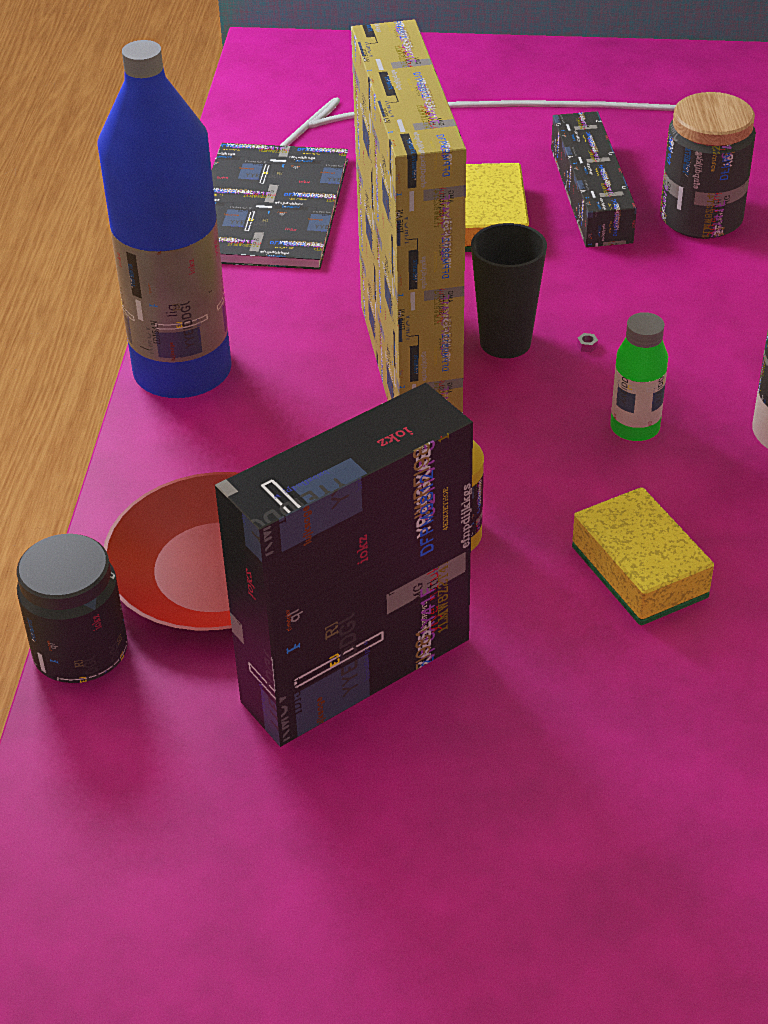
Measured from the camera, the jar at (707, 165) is 1.6m away.
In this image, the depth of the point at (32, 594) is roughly 1.2m.
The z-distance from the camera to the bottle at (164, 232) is 1.4m.
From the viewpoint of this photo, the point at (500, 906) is 1.1m away.
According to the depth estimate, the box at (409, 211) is 1.3m from the camera.
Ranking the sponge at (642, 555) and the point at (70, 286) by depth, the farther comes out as the point at (70, 286).
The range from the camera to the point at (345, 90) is 1.9m.
